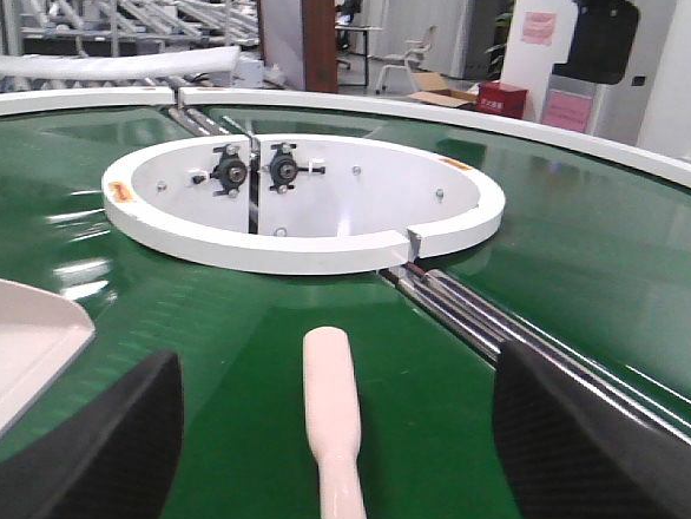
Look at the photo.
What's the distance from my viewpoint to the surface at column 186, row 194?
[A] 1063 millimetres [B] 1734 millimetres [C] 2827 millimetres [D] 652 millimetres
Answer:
A
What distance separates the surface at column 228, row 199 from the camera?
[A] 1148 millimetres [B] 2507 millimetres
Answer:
A
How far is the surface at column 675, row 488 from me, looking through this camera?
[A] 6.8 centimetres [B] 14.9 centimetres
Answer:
A
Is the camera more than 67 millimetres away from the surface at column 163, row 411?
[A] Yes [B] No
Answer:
A
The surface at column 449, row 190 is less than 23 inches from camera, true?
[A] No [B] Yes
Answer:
A
